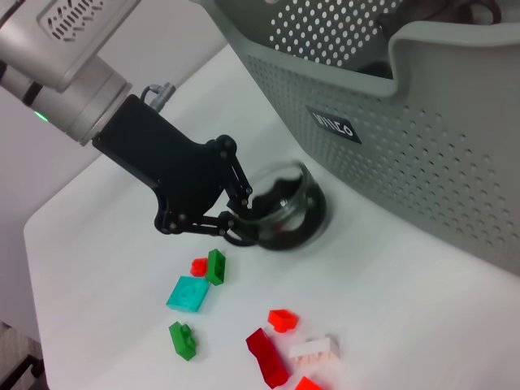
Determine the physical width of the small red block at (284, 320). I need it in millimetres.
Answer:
approximately 22 millimetres
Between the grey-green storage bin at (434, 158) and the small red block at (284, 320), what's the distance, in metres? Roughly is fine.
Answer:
approximately 0.17 metres
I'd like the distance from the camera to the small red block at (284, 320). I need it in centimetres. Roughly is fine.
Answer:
approximately 36 centimetres
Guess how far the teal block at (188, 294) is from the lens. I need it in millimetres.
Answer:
approximately 442 millimetres
